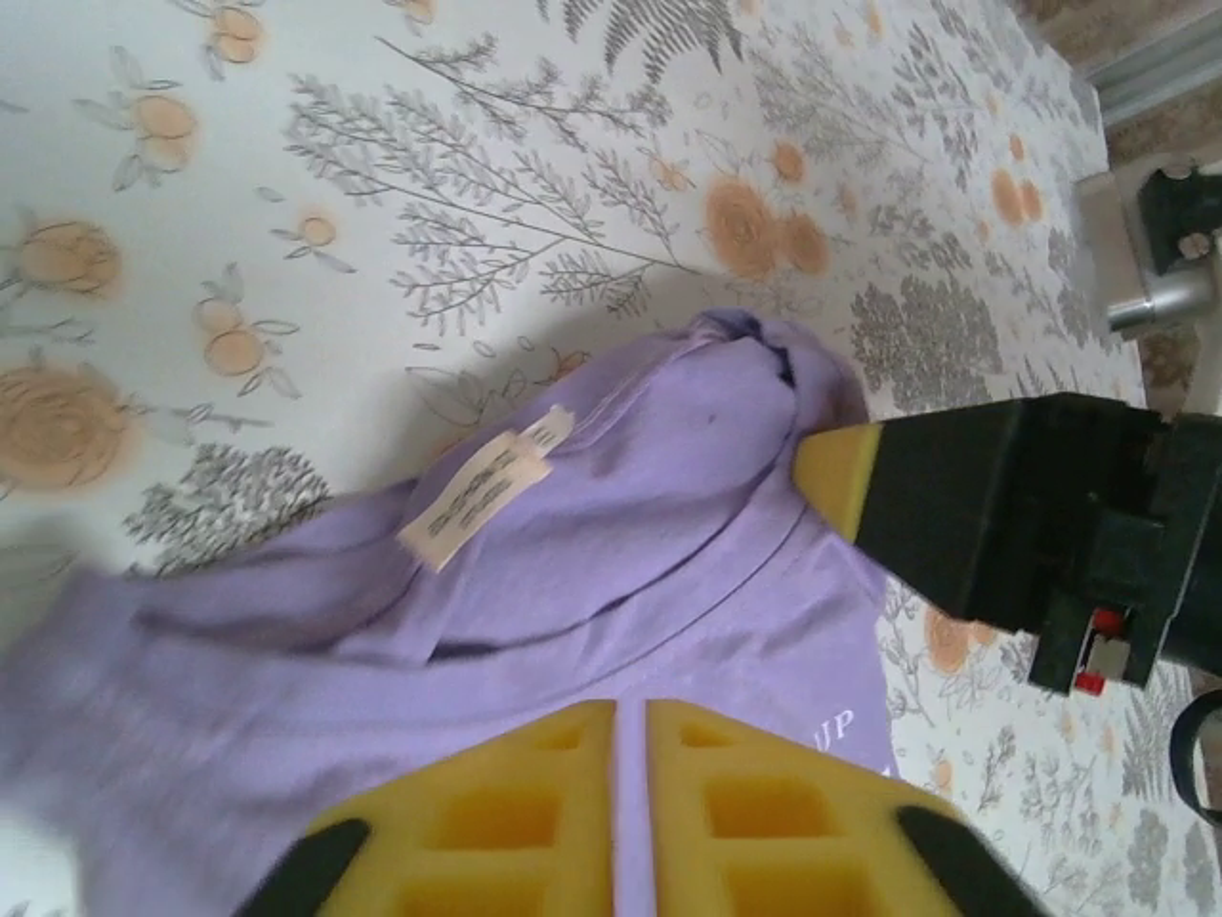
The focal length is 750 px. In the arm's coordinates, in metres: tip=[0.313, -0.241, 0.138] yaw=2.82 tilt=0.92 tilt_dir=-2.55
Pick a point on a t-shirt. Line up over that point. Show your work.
T-shirt: at (188, 715)
Going straight down, the gripper lands at: (346, 687)
Error right in the picture ≈ -0.031 m
Error up in the picture ≈ -0.004 m
Picture right, in the arm's axes = (cos(yaw), sin(yaw)) = (cos(2.82), sin(2.82)) = (-0.949, 0.316)
Picture up, in the arm's axes = (-sin(yaw), cos(yaw)) = (-0.316, -0.949)
Move = error right · picture right + error up · picture up = -0.031 · (-0.949, 0.316) + (-0.004) · (-0.316, -0.949) = (0.031, -0.006) m
New position = tip + move = (0.313, -0.241) + (0.031, -0.006) = (0.344, -0.247) m
Length of the move = √(0.031² + (-0.006)²) = 0.032 m
Already lined up (within 0.02 m)? 0.032 ≥ 0.02, so no
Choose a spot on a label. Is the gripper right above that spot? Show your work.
Label: at (506, 467)
Going straight down, the gripper lands at: (346, 687)
Error right in the picture ≈ 0.030 m
Error up in the picture ≈ 0.054 m
Picture right, in the arm's axes = (cos(yaw), sin(yaw)) = (cos(2.82), sin(2.82)) = (-0.949, 0.316)
Picture up, in the arm's axes = (-sin(yaw), cos(yaw)) = (-0.316, -0.949)
Move = error right · picture right + error up · picture up = 0.030 · (-0.949, 0.316) + 0.054 · (-0.316, -0.949) = (-0.046, -0.042) m
New position = tip + move = (0.313, -0.241) + (-0.046, -0.042) = (0.267, -0.283) m
Length of the move = √((-0.046)² + (-0.042)²) = 0.062 m
Lined up (within 0.02 m)? 0.062 ≥ 0.02, so no
